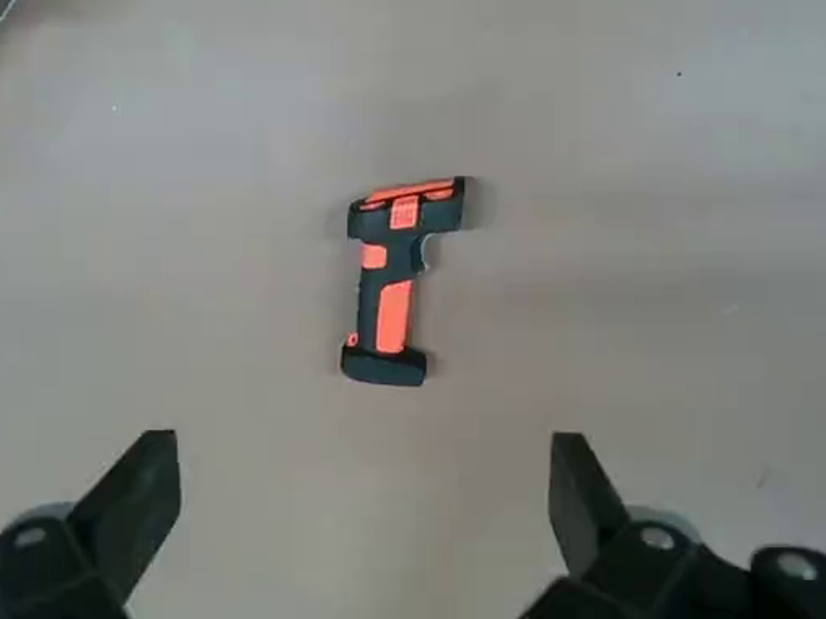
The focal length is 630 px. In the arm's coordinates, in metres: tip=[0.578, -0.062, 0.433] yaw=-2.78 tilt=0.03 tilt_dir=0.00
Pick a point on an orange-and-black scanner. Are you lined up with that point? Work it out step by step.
Orange-and-black scanner: at (395, 277)
Going straight down, the gripper lands at: (410, 243)
Error right in the picture ≈ -0.014 m
Error up in the picture ≈ -0.031 m
Picture right, in the arm's axes = (cos(yaw), sin(yaw)) = (cos(-2.78), sin(-2.78)) = (-0.935, -0.354)
Picture up, in the arm's axes = (-sin(yaw), cos(yaw)) = (0.354, -0.935)
Move = error right × picture right + error up × picture up = -0.014 × (-0.935, -0.354) + (-0.031) × (0.354, -0.935) = (0.002, 0.034) m
New position = tip + move = (0.578, -0.062) + (0.002, 0.034) = (0.580, -0.028) m
Length of the move = √(0.002² + 0.034²) = 0.034 m
Lined up (within 0.02 m)? 0.034 ≥ 0.02, so no
